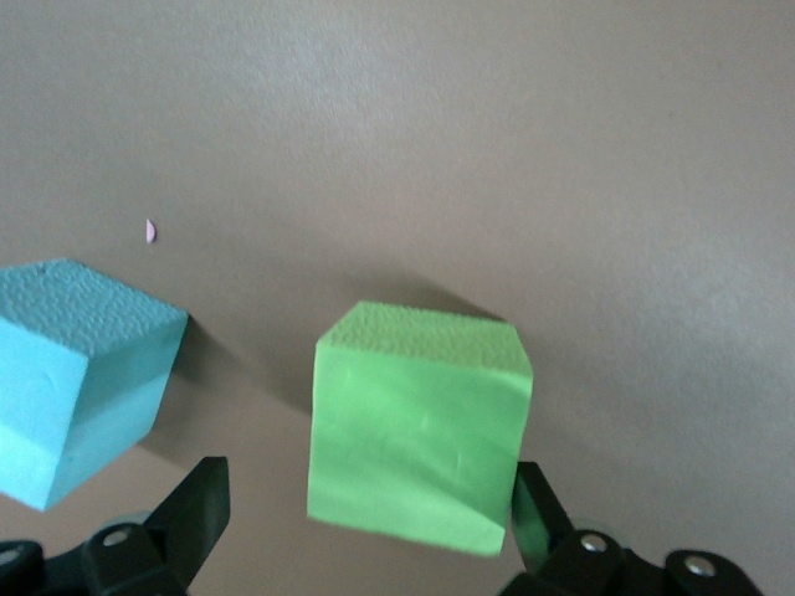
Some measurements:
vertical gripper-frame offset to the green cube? 30 mm up
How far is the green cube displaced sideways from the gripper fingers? 16 mm to the right
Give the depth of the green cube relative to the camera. 134 mm
